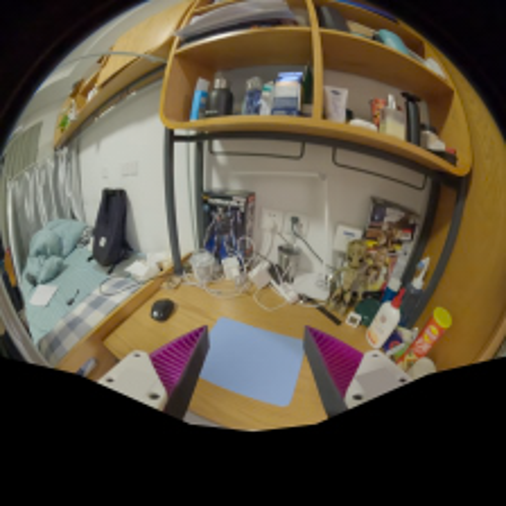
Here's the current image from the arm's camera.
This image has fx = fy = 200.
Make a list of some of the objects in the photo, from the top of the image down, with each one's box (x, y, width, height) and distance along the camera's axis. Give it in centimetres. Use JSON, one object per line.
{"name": "black bottle", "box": [206, 77, 27, 40], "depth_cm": 38.6}
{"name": "blue bottle", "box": [242, 77, 20, 38], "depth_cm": 36.5}
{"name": "white bottle", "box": [260, 81, 13, 34], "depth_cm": 36.1}
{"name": "white bottle", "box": [323, 86, 25, 38], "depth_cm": 31.8}
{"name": "black backpack", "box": [93, 190, 38, 81], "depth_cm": 95.5}
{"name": "white power strip", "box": [271, 282, 27, 23], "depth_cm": 64.6}
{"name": "white bottle", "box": [366, 289, 38, 59], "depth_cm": 41.9}
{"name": "black computer mouse", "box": [151, 298, 23, 23], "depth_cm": 54.9}
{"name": "blue mat", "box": [201, 319, 102, 88], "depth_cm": 44.6}

